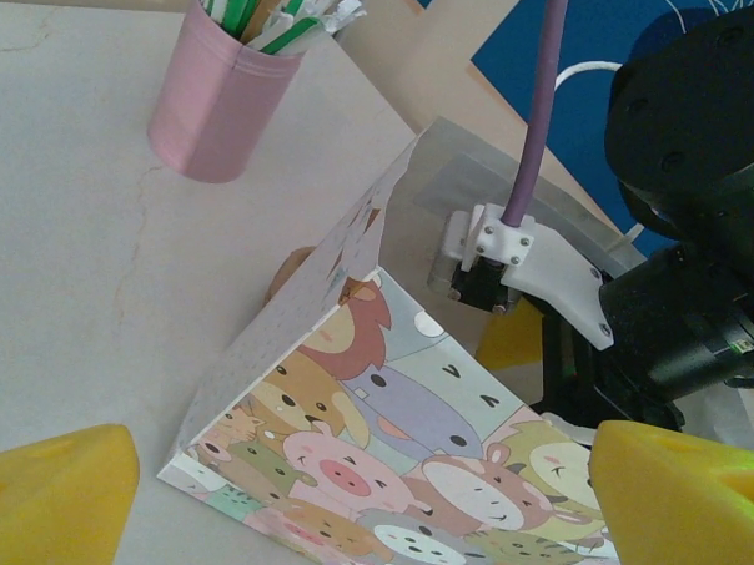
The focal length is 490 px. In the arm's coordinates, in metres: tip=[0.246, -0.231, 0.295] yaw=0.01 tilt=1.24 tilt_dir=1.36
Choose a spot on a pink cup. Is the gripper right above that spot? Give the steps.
Pink cup: at (222, 91)
Spot straight below the gripper: below the picture
Gap right in the picture ~ -0.037 m
Gap up in the picture ~ 0.347 m
Picture right, in the arm's axes = (cos(yaw), sin(yaw)) = (cos(0.01), sin(0.01)) = (1.000, 0.010)
Picture up, in the arm's axes = (-sin(yaw), cos(yaw)) = (-0.010, 1.000)
Move = gap right * picture right + gap up * picture up = -0.037 * (1.000, 0.010) + 0.347 * (-0.010, 1.000) = (-0.040, 0.347) m
New position = tip + move = (0.246, -0.231) + (-0.040, 0.347) = (0.206, 0.116) m
Length of the move = sqrt((-0.040)**2 + 0.347**2) = 0.349 m
Lined up (within 0.02 m)? 0.349 >= 0.02, so no
